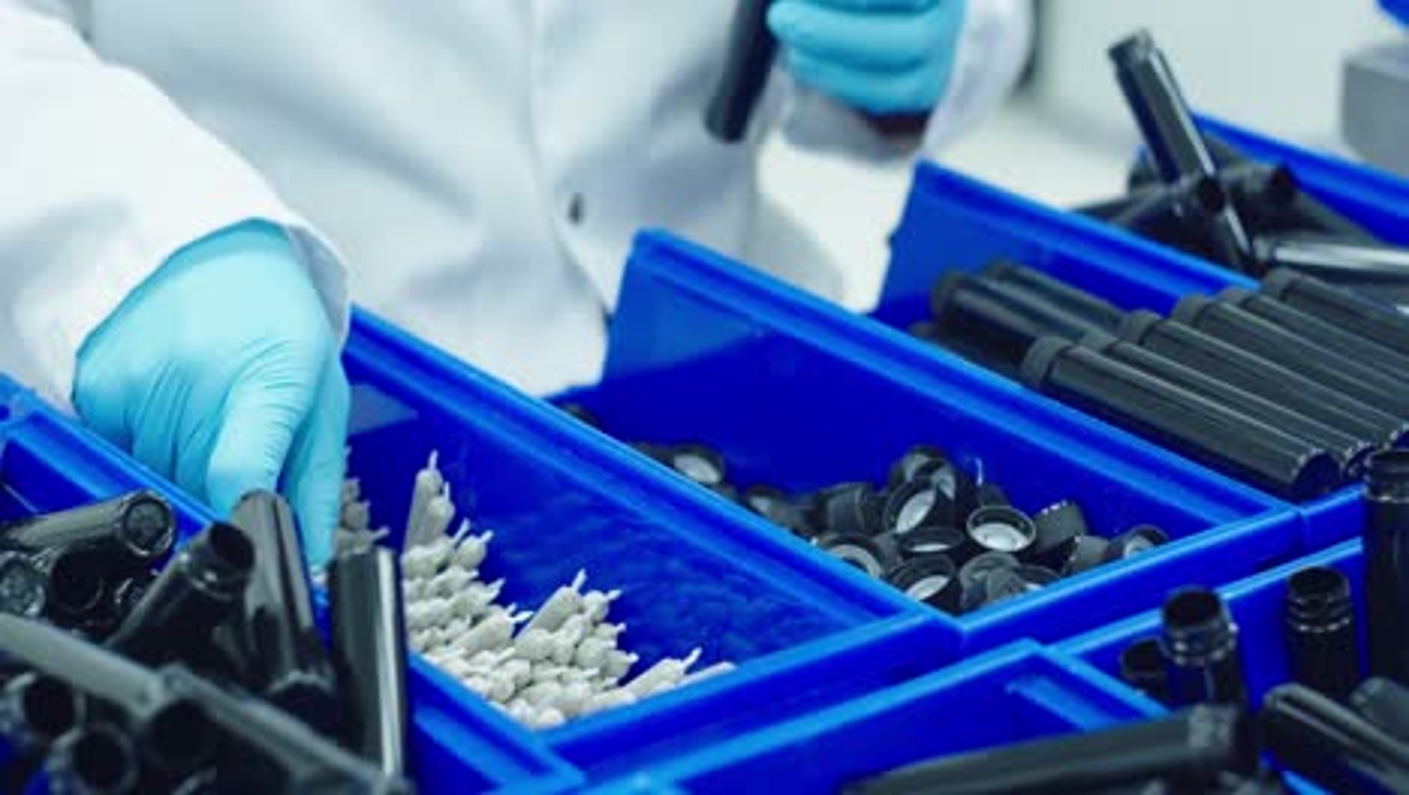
length estimate for the black plastic tube at (1181, 420):
0.14 meters
the blue nitrile glove at (227, 377) grasp width:
0.10 meters
range to the blue plastic tray at (886, 405):
1.69 meters
